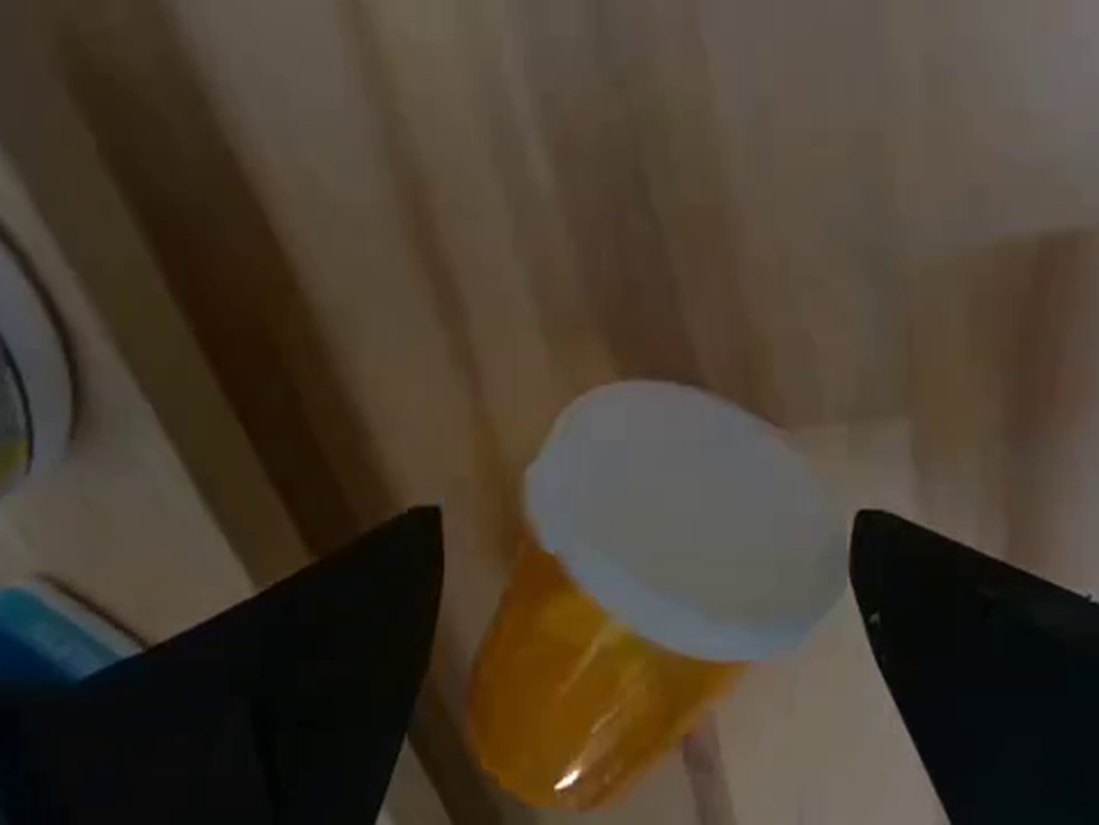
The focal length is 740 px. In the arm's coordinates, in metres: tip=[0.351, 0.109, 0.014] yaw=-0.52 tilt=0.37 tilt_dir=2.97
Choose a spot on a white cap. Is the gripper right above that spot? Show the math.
White cap: at (646, 583)
Going straight down, the gripper lands at: (664, 551)
Gap right in the picture ≈ 0.002 m
Gap up in the picture ≈ 0.007 m (measured in the arm's xy plane; from this camera angle, the point appears below the landing spot)
Picture right, in the arm's axes = (cos(yaw), sin(yaw)) = (cos(-0.52), sin(-0.52)) = (0.868, -0.497)
Picture up, in the arm's axes = (-sin(yaw), cos(yaw)) = (0.497, 0.868)
Move = gap right × picture right + gap up × picture up = 0.002 × (0.868, -0.497) + 0.007 × (0.497, 0.868) = (0.005, 0.005) m
Target = tip + move = (0.351, 0.109) + (0.005, 0.005) = (0.356, 0.114) m
Length of the move = √(0.005² + 0.005²) = 0.007 m
Lined up (within 0.02 m)? 0.007 < 0.02, so yes
